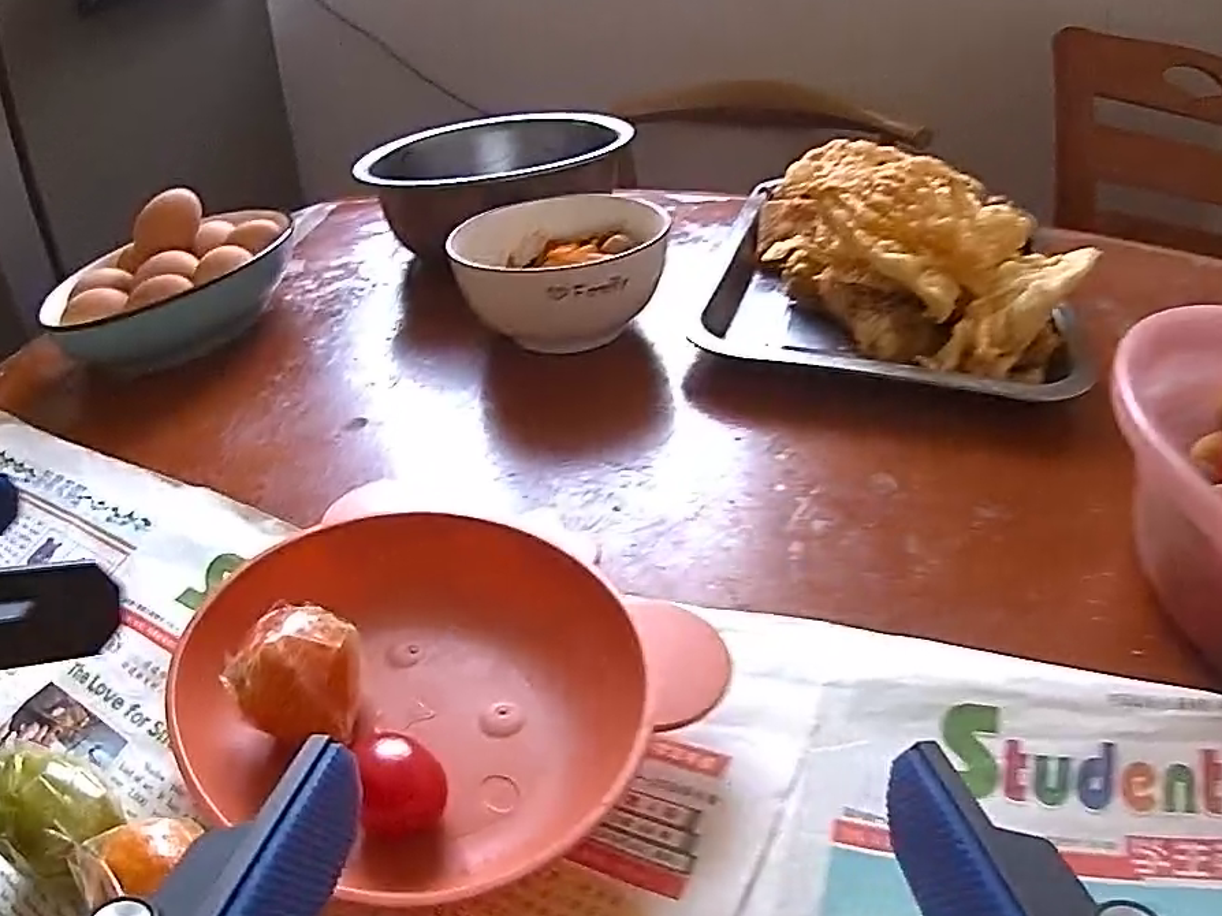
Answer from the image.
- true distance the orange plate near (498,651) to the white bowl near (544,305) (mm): 187
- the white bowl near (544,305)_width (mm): 100
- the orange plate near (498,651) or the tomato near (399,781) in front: tomato
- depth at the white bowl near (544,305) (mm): 382
